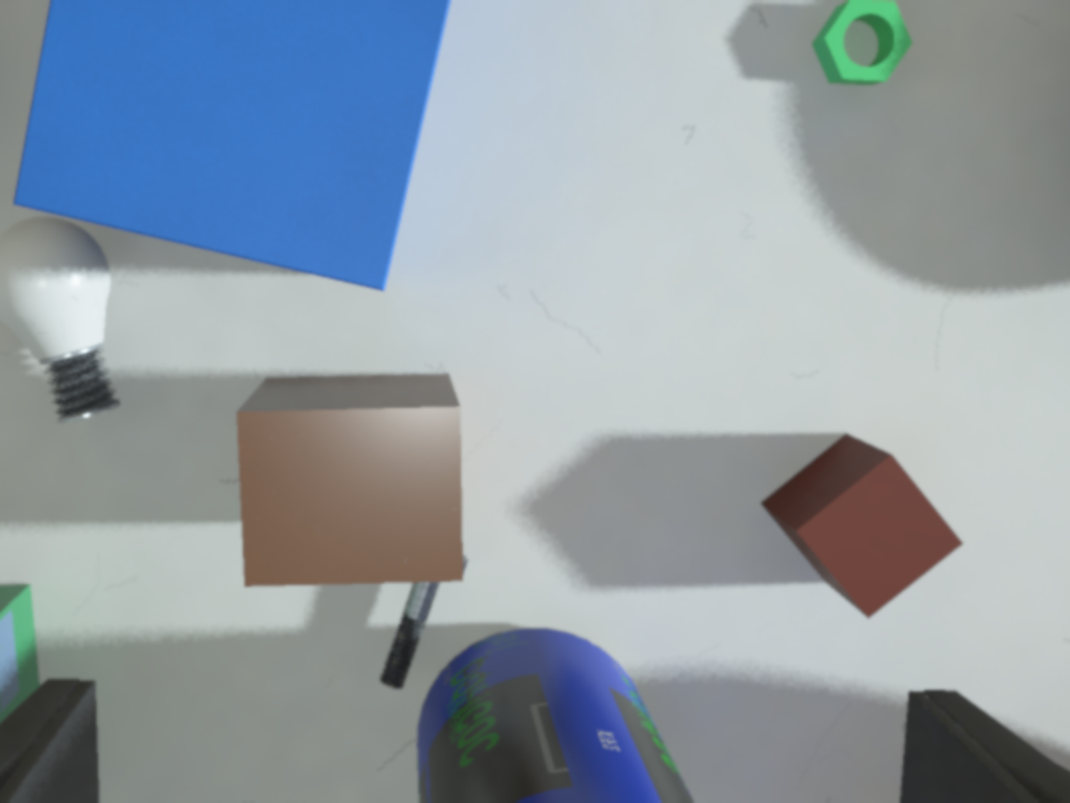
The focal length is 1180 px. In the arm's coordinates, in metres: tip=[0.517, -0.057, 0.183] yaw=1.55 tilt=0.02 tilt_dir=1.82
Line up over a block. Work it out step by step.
Block: at (351, 480)
Going straight down, the gripper lands at: (451, 512)
Error right in the image ≈ -0.020 m
Error up in the image ≈ 0.019 m
Image right, in the arm's axes = (cos(yaw), sin(yaw)) = (cos(1.55), sin(1.55)) = (0.021, 1.000)
Image up, in the arm's axes = (-sin(yaw), cos(yaw)) = (-1.000, 0.021)
Move = error right · image right + error up · image up = -0.020 · (0.021, 1.000) + 0.019 · (-1.000, 0.021) = (-0.019, -0.020) m
Goal = tip + move = (0.517, -0.057) + (-0.019, -0.020) = (0.498, -0.077) m
Distance to move = √((-0.019)² + (-0.020)²) = 0.028 m
Lined up before the move (within 0.02 m)? 0.028 ≥ 0.02, so no
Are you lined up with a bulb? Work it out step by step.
Bulb: at (56, 306)
Going straight down, the gripper lands at: (451, 512)
Error right in the image ≈ -0.081 m
Error up in the image ≈ 0.047 m
Image right, in the arm's axes = (cos(yaw), sin(yaw)) = (cos(1.55), sin(1.55)) = (0.021, 1.000)
Image up, in the arm's axes = (-sin(yaw), cos(yaw)) = (-1.000, 0.021)
Move = error right · image right + error up · image up = -0.081 · (0.021, 1.000) + 0.047 · (-1.000, 0.021) = (-0.049, -0.080) m
Goal = tip + move = (0.517, -0.057) + (-0.049, -0.080) = (0.468, -0.137) m
Distance to move = √((-0.049)² + (-0.080)²) = 0.094 m
Lined up (within 0.02 m)? 0.094 ≥ 0.02, so no
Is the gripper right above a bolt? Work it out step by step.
Bolt: at (410, 633)
Going straight down, the gripper lands at: (451, 512)
Error right in the image ≈ -0.009 m
Error up in the image ≈ -0.025 m
Image right, in the arm's axes = (cos(yaw), sin(yaw)) = (cos(1.55), sin(1.55)) = (0.021, 1.000)
Image up, in the arm's axes = (-sin(yaw), cos(yaw)) = (-1.000, 0.021)
Move = error right · image right + error up · image up = -0.009 · (0.021, 1.000) + (-0.025) · (-1.000, 0.021) = (0.025, -0.010) m
Goal = tip + move = (0.517, -0.057) + (0.025, -0.010) = (0.542, -0.067) m
Distance to move = √(0.025² + (-0.010)²) = 0.027 m
Lined up (within 0.02 m)? 0.027 ≥ 0.02, so no
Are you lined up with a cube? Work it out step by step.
Cube: at (861, 522)
Going straight down, the gripper lands at: (451, 512)
Error right in the image ≈ 0.084 m
Error up in the image ≈ 0.005 m
Image right, in the arm's axes = (cos(yaw), sin(yaw)) = (cos(1.55), sin(1.55)) = (0.021, 1.000)
Image up, in the arm's axes = (-sin(yaw), cos(yaw)) = (-1.000, 0.021)
Move = error right · image right + error up · image up = 0.084 · (0.021, 1.000) + 0.005 · (-1.000, 0.021) = (-0.003, 0.084) m
Goal = tip + move = (0.517, -0.057) + (-0.003, 0.084) = (0.514, 0.027) m
Distance to move = √((-0.003)² + 0.084²) = 0.084 m
Lined up (within 0.02 m)? 0.084 ≥ 0.02, so no
